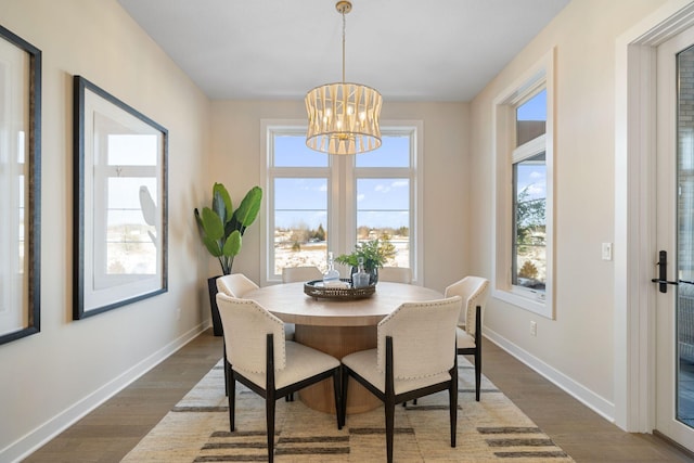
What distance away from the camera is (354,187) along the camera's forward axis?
455 cm

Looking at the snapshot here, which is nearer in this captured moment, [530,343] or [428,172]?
[530,343]

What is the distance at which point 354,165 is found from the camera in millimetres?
4555

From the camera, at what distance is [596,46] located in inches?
92.0

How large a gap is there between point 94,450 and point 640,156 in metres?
3.37

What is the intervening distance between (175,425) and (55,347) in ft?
2.62

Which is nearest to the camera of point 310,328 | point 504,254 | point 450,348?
point 450,348

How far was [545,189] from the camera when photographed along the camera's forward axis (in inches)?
119

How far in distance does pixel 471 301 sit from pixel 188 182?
302cm

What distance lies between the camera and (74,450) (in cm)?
187

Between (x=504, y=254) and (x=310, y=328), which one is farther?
(x=504, y=254)

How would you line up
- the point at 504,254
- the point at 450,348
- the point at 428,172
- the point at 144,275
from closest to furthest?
the point at 450,348 → the point at 144,275 → the point at 504,254 → the point at 428,172

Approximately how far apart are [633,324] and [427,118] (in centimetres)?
317

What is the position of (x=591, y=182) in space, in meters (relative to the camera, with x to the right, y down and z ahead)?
(1.63, -0.33, 2.40)

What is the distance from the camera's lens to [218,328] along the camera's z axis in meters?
3.84

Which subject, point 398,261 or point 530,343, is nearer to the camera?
point 530,343

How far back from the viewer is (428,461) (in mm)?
1781

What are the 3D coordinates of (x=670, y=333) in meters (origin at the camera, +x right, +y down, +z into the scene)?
(1.79, 0.56, 1.99)

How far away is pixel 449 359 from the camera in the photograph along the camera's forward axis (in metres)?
1.82

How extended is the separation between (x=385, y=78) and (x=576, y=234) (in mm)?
2414

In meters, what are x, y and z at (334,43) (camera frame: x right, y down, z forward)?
(-0.11, -1.63, 3.13)

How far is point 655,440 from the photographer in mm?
1979

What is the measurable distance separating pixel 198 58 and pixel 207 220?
1.57 m
